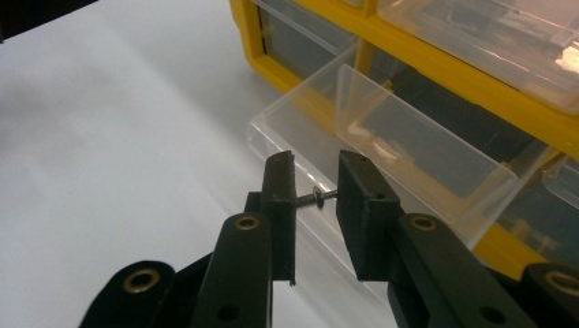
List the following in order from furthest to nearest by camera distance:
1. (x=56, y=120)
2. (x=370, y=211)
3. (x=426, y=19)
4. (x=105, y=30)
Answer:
(x=105, y=30), (x=56, y=120), (x=426, y=19), (x=370, y=211)

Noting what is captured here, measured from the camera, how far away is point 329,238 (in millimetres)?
231

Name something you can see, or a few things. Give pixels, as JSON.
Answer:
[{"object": "open drawer", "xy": [383, 145]}]

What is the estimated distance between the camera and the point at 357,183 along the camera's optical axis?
3.33 inches

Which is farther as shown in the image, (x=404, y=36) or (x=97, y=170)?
(x=97, y=170)

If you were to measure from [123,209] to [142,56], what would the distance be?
198mm

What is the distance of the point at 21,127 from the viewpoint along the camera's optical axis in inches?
12.02

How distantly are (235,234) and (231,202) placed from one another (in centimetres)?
18.7

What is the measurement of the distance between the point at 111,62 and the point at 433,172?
36.7cm

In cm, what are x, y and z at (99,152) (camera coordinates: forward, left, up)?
(28.5, 18.3, 1.1)

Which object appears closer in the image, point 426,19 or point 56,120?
point 426,19

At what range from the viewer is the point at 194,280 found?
0.07m

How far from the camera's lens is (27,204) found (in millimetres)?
260

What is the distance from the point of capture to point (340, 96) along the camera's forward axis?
211mm

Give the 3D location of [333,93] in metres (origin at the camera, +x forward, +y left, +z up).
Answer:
(0.208, -0.031, 0.049)

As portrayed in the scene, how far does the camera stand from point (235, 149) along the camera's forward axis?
10.97 inches

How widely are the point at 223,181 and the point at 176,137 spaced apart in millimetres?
71

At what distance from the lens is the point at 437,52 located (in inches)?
6.28
